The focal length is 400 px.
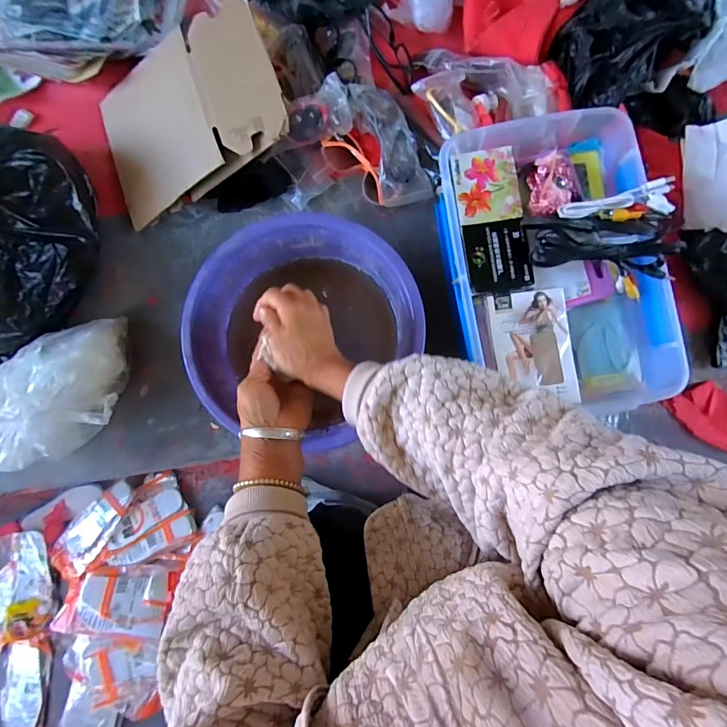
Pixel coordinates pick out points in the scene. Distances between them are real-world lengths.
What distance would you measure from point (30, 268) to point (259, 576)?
581 millimetres

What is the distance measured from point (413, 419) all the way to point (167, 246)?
0.517 metres

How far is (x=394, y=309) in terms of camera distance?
1.758ft

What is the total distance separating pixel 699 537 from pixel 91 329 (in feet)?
2.227

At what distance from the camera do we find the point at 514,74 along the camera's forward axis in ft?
1.787

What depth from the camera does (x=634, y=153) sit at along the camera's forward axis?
49.3cm

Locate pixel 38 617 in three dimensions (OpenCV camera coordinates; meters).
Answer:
(-0.596, 0.466, 0.718)

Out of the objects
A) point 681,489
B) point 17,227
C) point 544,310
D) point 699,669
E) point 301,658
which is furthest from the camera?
point 17,227

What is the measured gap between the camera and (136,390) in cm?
59.8

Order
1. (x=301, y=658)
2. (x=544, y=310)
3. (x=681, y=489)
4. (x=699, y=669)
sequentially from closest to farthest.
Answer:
(x=699, y=669)
(x=681, y=489)
(x=301, y=658)
(x=544, y=310)

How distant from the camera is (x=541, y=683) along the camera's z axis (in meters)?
0.145

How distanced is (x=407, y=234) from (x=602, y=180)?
0.881 feet

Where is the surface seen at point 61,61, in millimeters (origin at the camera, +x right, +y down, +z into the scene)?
(-460, -459, 621)

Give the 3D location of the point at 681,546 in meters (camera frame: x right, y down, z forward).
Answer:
(0.133, 0.077, 0.162)

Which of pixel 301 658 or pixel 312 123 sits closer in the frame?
pixel 301 658

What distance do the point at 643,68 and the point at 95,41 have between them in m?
0.801

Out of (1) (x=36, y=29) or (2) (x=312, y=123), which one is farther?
(1) (x=36, y=29)

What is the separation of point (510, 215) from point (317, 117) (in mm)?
322

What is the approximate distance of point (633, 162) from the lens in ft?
1.629

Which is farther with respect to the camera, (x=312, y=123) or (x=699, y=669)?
(x=312, y=123)

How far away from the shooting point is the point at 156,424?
58.8 centimetres

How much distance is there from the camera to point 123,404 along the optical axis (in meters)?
0.589

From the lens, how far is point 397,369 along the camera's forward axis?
0.338 meters
